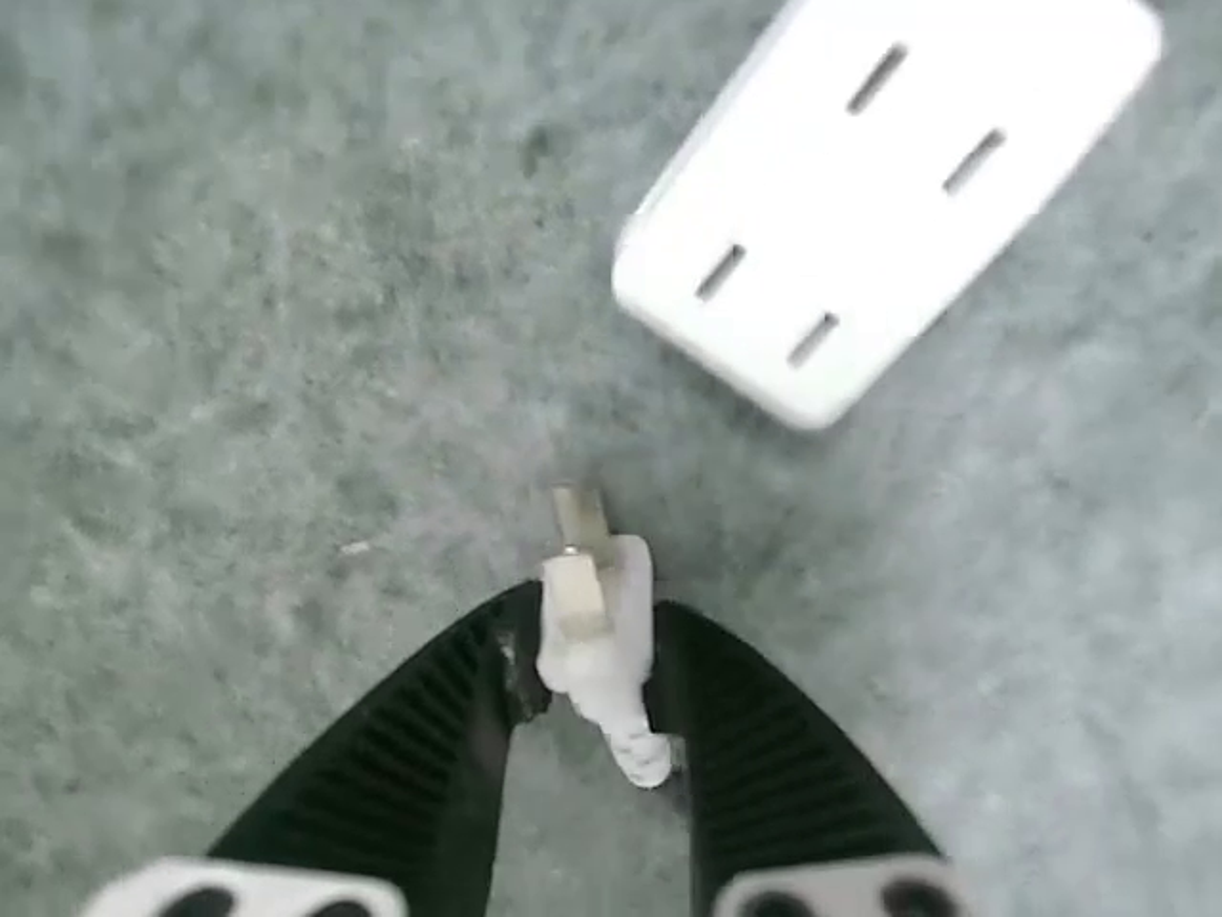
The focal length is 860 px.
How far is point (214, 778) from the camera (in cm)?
14.5
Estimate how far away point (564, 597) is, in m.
0.108
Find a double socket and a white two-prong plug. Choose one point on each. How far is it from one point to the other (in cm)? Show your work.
Double socket: pixel (888, 190), depth ≈ 8.3 cm
White two-prong plug: pixel (598, 660), depth ≈ 10.9 cm
Offset in the image plane ≈ 5.9 cm
Depth offset = 10.9 − 8.3 = 2.6 cm
Straight-line distance = √(offset in the image plane² + depth offset²) = √(5.9² + 2.6²) = 6.4 cm
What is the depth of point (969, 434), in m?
0.115
